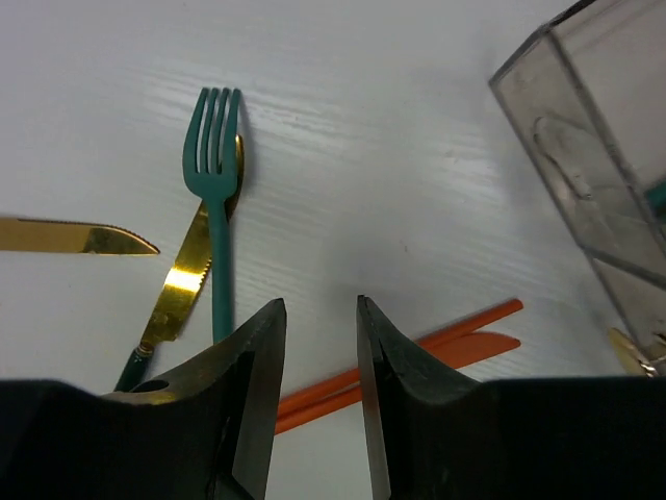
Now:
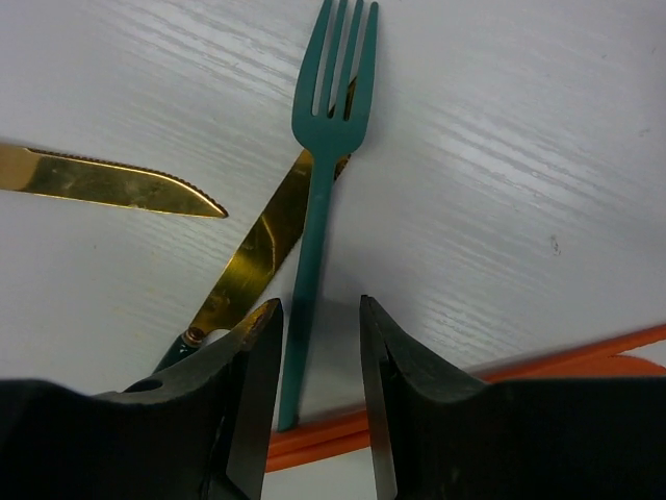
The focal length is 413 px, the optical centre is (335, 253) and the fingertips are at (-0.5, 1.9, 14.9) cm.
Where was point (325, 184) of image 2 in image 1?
[219, 222]
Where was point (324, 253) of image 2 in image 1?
[231, 273]
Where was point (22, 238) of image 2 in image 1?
[17, 285]
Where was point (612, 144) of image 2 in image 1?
[430, 164]
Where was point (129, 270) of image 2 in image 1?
[94, 302]
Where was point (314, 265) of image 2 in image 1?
[225, 283]
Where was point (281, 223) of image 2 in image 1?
[197, 253]
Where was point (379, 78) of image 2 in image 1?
[246, 139]
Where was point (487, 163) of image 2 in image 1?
[337, 190]
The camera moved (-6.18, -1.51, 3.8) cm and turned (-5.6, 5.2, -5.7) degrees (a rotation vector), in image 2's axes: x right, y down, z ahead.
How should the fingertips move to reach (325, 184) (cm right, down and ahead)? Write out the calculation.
Match in image 1: (219, 222)
Lens distortion: small
With the camera's turn undone = (219, 222) rotated by (5.6, -5.2, 5.7) degrees = (181, 166)
Parallax in x = 181 - 325 = -144 px
Pixels from centre = 181 - 335 = -154 px
Depth = (focal length * move right - pixels from centre * move ahead) / parallax = (413 * (-6.18) - (-154) * 3.8) / (-144) = (-2552.34 - (-585.2)) / (-144) = -1967.14 / (-144) = 13.7 cm
Right of the camera = (x - centre x) * depth / focal length = (325 - 335) * 13.7 / 413 = -0.3 cm
Down from the camera = (y - centre y) * depth / focal length = (184 - 253) * 13.7 / 413 = -2.3 cm
Offset = (right, down, depth) - fingertips = (-0.3, -2.3, 13.7) - (-0.5, 1.9, 14.9) = (0.2, -4.2, -1.2) cm
Between the fingers? no
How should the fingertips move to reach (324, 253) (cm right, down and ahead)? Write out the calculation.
Match in image 1: (231, 273)
Lens distortion: small
With the camera's turn undone = (231, 273) rotated by (5.6, -5.2, 5.7) degrees = (190, 220)
Parallax in x = 190 - 324 = -134 px
Pixels from centre = 190 - 335 = -145 px
Depth = (focal length * move right - pixels from centre * move ahead) / parallax = (413 * (-6.18) - (-145) * 3.8) / (-134) = (-2552.34 - (-551)) / (-134) = -2001.34 / (-134) = 14.9 cm
Right of the camera = (x - centre x) * depth / focal length = (324 - 335) * 14.9 / 413 = -0.4 cm
Down from the camera = (y - centre y) * depth / focal length = (253 - 253) * 14.9 / 413 = 0.0 cm
Offset = (right, down, depth) - fingertips = (-0.4, 0.0, 14.9) - (-0.5, 1.9, 14.9) = (0.1, -1.9, 0.0) cm
Between the fingers? maybe
